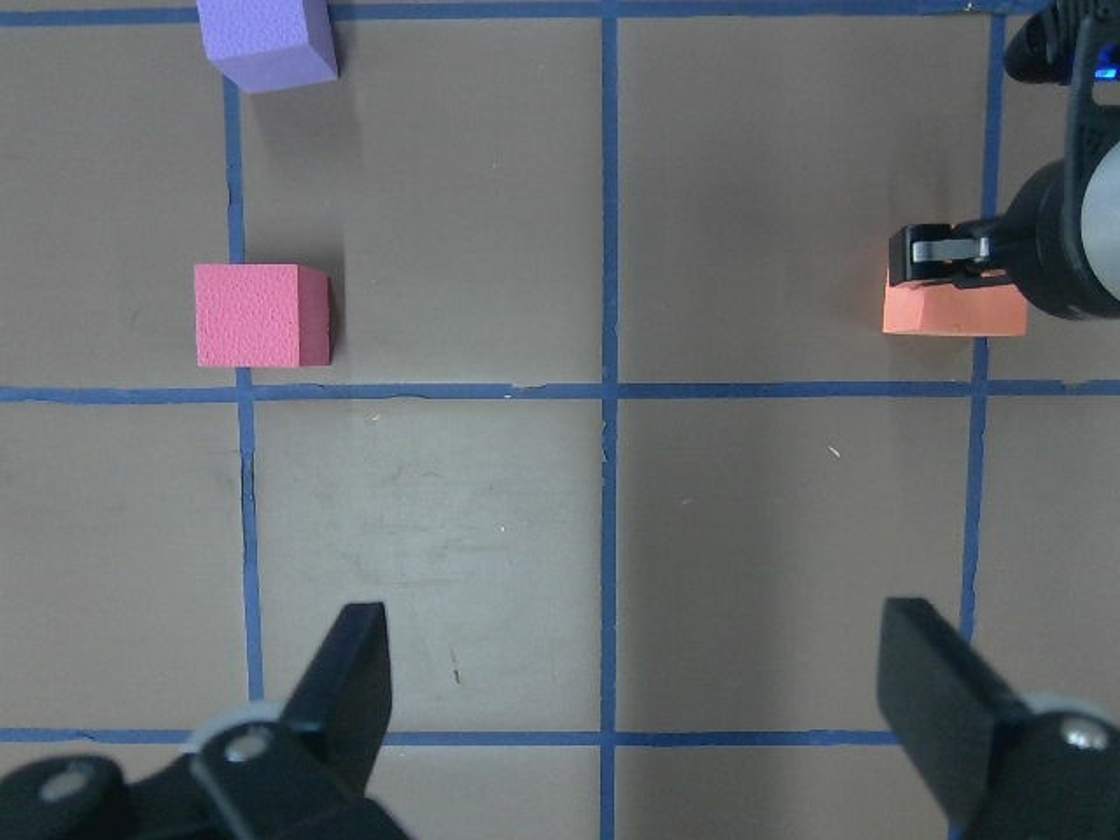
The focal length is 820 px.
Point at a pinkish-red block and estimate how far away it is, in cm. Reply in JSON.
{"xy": [263, 315], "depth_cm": 46.9}
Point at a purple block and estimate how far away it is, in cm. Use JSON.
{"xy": [270, 44], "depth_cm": 45.0}
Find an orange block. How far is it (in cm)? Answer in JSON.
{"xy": [935, 310], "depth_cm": 46.5}
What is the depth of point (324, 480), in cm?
54.0
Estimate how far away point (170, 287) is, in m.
0.53
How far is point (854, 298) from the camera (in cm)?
52.4
